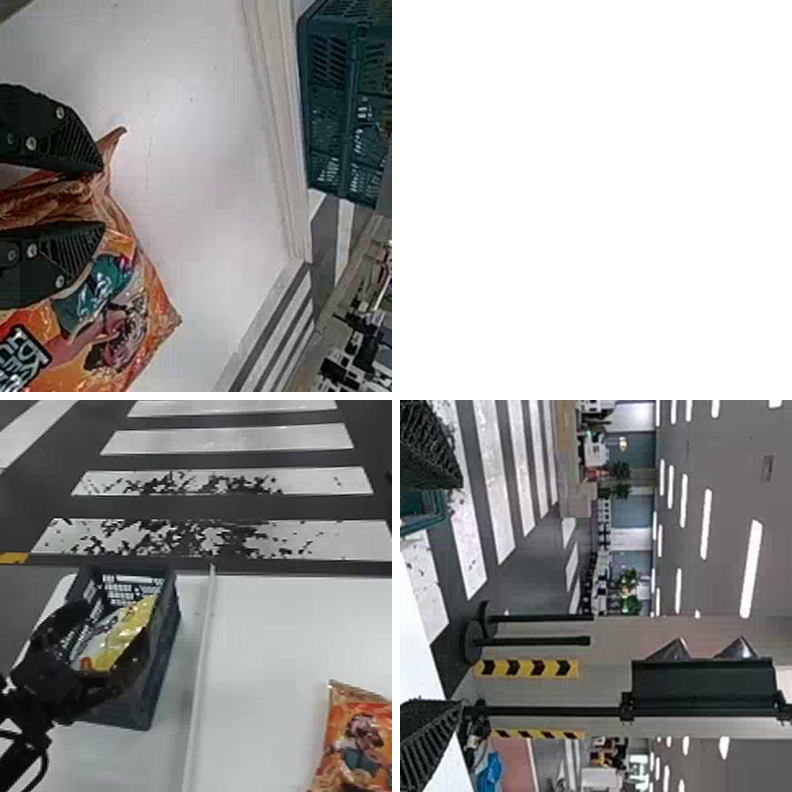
the spot at pixel (84,85) camera range: 0.226 meters
the spot at pixel (263,225) camera range: 0.531 meters
the spot at pixel (330,324) camera range: 6.088 meters
the spot at pixel (370,237) camera range: 6.612 meters
the spot at pixel (249,360) camera range: 3.489 meters
the spot at pixel (280,249) camera range: 0.629 meters
